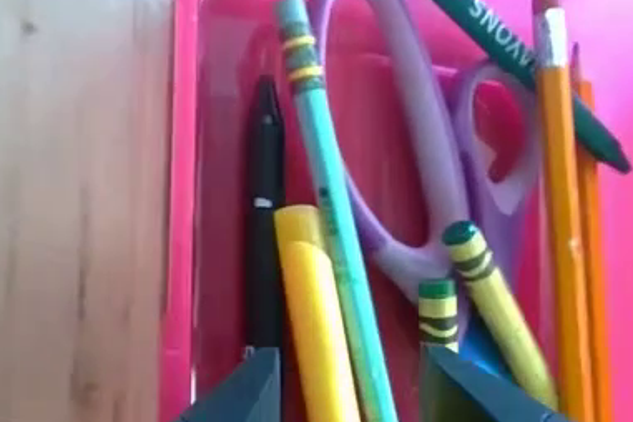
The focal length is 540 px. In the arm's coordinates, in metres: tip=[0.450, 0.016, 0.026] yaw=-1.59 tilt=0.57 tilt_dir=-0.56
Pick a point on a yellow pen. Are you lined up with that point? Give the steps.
Yellow pen: at (311, 358)
Going straight down, the gripper lands at: (329, 368)
Offset right in the image ≈ -0.003 m
Offset up in the image ≈ 0.002 m
Image right, in the arm's axes = (cos(yaw), sin(yaw)) = (cos(-1.59), sin(-1.59)) = (-0.019, -1.000)
Image up, in the arm's axes = (-sin(yaw), cos(yaw)) = (1.000, -0.019)
Move = offset right · image right + offset up · image up = -0.003 · (-0.019, -1.000) + 0.002 · (1.000, -0.019) = (0.002, 0.003) m
Target = tip + move = (0.450, 0.016) + (0.002, 0.003) = (0.452, 0.019) m
Length of the move = √(0.002² + 0.003²) = 0.004 m
Lined up (within 0.02 m)? 0.004 < 0.02, so yes
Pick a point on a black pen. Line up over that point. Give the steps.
Black pen: at (263, 208)
Going straight down, the gripper lands at: (329, 368)
Offset right in the image ≈ -0.014 m
Offset up in the image ≈ 0.036 m
Image right, in the arm's axes = (cos(yaw), sin(yaw)) = (cos(-1.59), sin(-1.59)) = (-0.019, -1.000)
Image up, in the arm's axes = (-sin(yaw), cos(yaw)) = (1.000, -0.019)
Move = offset right · image right + offset up · image up = -0.014 · (-0.019, -1.000) + 0.036 · (1.000, -0.019) = (0.036, 0.013) m
Target = tip + move = (0.450, 0.016) + (0.036, 0.013) = (0.486, 0.029) m
Length of the move = √(0.036² + 0.013²) = 0.038 m
Lined up before moving (within 0.02 m)? 0.038 ≥ 0.02, so no
